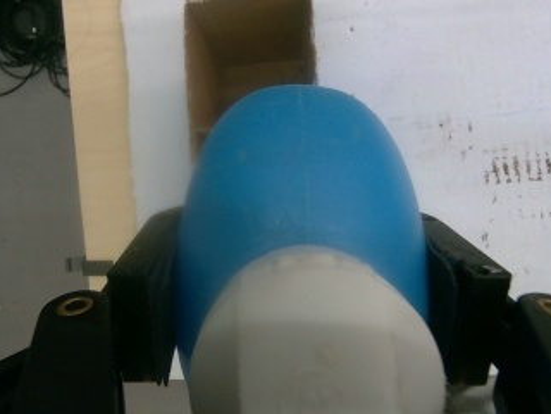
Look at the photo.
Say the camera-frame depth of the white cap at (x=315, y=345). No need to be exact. 2 in.
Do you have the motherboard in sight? Nope.
